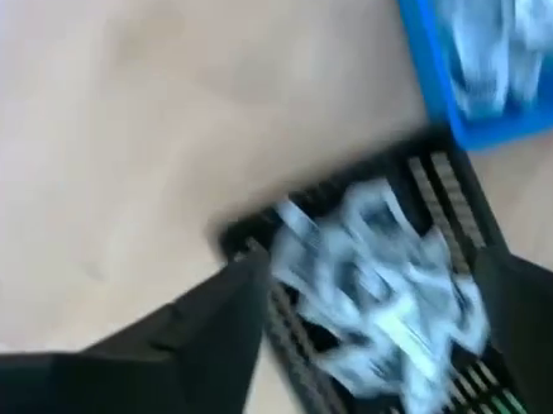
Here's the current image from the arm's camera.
Distance the end effector must still advance to come level with the black bin @ column 449, row 199?
[A] 3 centimeters
[B] 5 centimeters
[C] 8 centimeters
=> C
Is the gripper currently to the right of the black bin @ column 449, row 199, so that it must move left?
[A] No
[B] Yes
=> A
